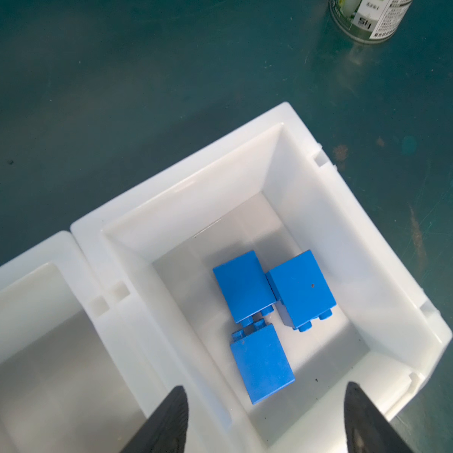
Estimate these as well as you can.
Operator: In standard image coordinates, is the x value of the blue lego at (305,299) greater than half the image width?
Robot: yes
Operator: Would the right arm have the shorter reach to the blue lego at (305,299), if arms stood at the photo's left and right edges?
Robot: yes
